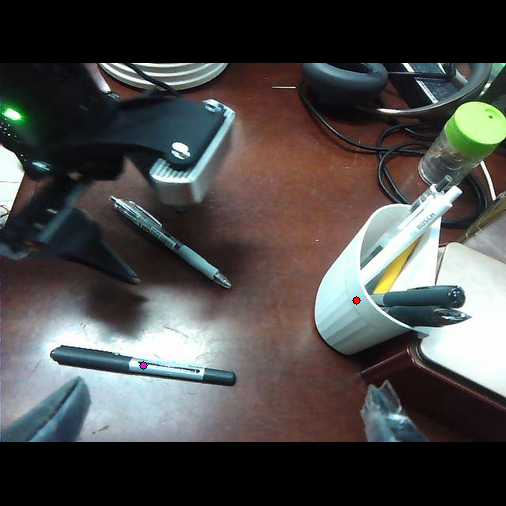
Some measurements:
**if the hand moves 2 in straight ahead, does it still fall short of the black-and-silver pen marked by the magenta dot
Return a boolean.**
True

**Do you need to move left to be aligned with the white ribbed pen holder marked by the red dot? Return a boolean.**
False

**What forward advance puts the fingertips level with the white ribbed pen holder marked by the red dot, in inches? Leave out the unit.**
4.8

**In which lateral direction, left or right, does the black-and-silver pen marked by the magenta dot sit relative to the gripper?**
left

